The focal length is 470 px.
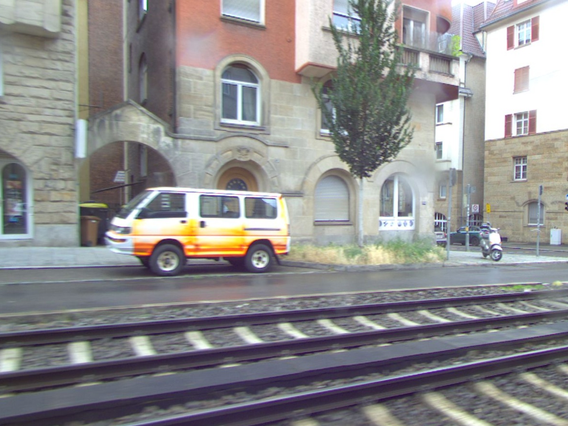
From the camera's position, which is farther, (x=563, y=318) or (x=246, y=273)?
(x=246, y=273)

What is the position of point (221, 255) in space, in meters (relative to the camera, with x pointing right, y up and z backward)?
(-1.51, -1.02, -11.94)

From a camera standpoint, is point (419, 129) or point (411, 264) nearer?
point (411, 264)

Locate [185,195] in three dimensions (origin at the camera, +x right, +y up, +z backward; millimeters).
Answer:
(-2221, 379, -11178)

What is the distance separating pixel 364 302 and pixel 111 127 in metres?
10.4

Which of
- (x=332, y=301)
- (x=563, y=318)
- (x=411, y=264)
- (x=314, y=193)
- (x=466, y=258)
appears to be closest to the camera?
(x=563, y=318)

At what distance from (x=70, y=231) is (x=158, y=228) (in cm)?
494

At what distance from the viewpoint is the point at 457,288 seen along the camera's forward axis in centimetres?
930

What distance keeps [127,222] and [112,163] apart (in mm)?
24749

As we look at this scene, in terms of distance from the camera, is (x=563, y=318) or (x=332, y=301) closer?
(x=563, y=318)

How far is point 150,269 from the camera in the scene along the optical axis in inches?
438

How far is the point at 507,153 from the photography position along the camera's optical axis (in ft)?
115

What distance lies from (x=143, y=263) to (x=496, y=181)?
3167 cm

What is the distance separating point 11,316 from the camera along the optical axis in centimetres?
1406

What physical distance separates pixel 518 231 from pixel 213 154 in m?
27.2

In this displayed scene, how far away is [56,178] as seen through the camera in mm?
14255

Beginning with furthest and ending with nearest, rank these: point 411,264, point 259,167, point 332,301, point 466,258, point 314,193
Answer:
1. point 314,193
2. point 259,167
3. point 466,258
4. point 411,264
5. point 332,301

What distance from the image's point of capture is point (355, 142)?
13905 mm

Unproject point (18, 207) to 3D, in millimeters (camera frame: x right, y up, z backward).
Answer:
(-8266, 140, -15861)

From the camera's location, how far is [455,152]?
40209 millimetres

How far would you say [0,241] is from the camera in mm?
13729

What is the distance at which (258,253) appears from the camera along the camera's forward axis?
39.2 feet

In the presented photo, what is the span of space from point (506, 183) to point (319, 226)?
23.3 meters
